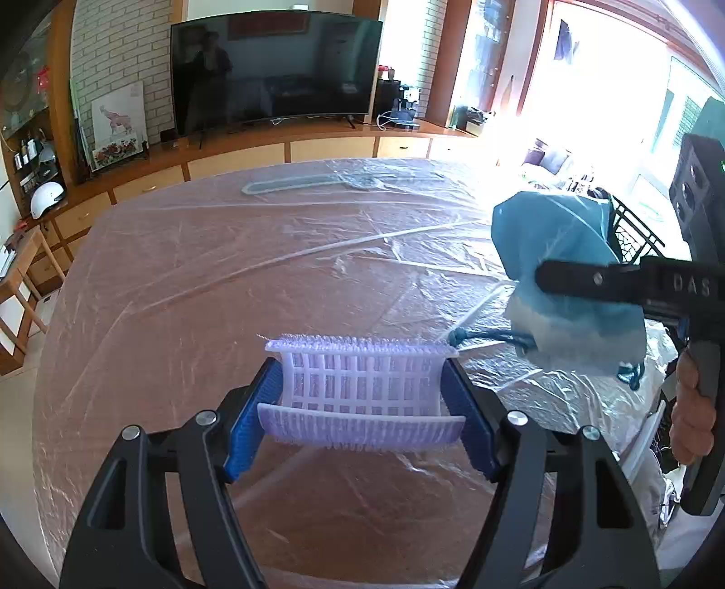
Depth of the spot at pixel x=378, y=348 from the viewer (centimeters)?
~10.1 centimeters.
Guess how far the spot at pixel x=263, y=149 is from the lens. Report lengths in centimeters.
~117.3 centimeters.
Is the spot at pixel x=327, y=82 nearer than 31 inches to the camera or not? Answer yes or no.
No.
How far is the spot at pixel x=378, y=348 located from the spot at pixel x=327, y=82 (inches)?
~64.9 inches.
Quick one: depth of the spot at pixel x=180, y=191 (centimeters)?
~24.5 centimeters.
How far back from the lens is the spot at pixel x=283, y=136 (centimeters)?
~120.4 centimeters.
